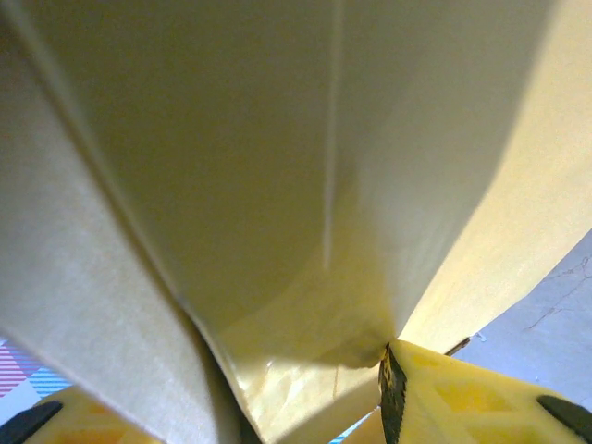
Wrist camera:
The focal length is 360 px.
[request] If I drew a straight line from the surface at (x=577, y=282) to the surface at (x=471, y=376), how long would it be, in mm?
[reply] 118 millimetres.
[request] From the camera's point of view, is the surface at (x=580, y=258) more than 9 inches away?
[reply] No.
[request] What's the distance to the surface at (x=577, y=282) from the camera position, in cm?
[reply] 15.2 centimetres.
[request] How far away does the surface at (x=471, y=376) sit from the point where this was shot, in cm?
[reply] 7.1 centimetres.
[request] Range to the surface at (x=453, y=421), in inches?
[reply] 2.3 inches.
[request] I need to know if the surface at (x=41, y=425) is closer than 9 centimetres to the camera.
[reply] Yes.
